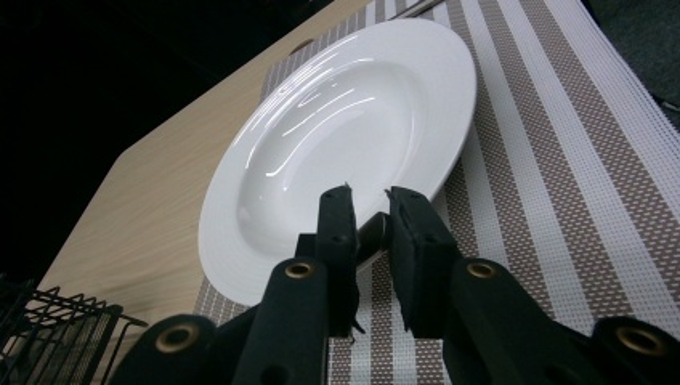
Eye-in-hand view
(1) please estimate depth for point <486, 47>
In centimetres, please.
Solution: 22.6cm.
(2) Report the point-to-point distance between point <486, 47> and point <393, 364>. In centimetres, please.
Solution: 19.9cm.
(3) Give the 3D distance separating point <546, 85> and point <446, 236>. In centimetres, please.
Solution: 15.2cm.
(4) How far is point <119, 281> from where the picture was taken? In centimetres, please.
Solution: 38.9cm.
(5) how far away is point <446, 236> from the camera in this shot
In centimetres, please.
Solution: 7.6cm.
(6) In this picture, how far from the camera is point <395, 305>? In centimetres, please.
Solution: 16.8cm.
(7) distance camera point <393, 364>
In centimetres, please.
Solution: 15.3cm.
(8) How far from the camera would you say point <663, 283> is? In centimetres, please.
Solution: 11.5cm.
